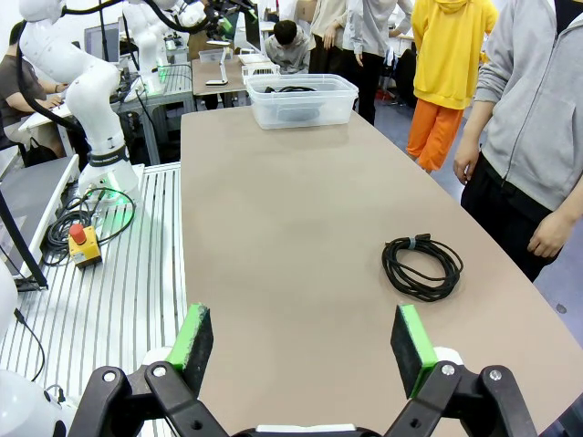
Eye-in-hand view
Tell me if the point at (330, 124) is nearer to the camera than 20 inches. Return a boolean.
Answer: false
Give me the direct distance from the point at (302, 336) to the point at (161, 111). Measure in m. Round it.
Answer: 2.39 meters
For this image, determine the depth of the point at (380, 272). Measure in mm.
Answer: 533 millimeters
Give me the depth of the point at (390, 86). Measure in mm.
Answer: 3889 millimeters
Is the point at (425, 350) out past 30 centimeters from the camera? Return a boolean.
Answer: false
